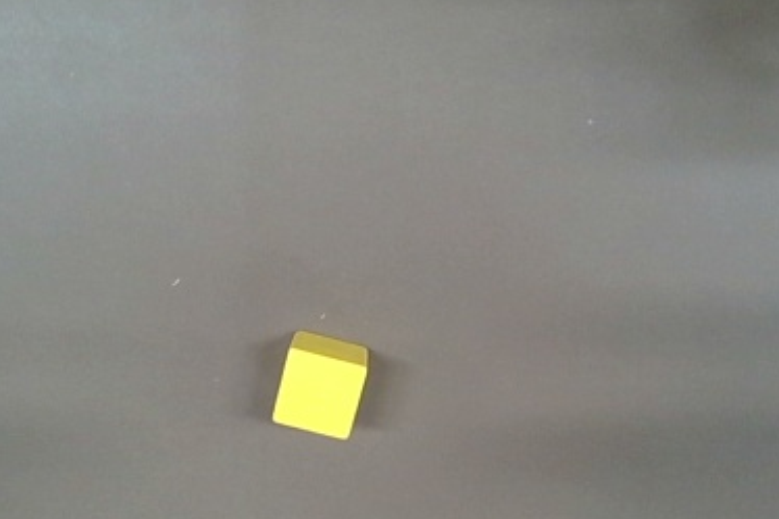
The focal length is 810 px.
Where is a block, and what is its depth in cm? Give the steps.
Pixel: (319, 382)
Edges: (310, 433), (333, 338)
Size in pixels = sqrt((333 - 310)^2 + (433 - 338)^2) = 98 px
True size ≈ 6.3 cm
Depth = focal length * true size / size in pixels = 810 * 6.3 / 98 = 52.1 cm
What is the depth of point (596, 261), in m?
0.525
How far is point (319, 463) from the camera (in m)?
0.560
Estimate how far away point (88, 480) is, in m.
0.566
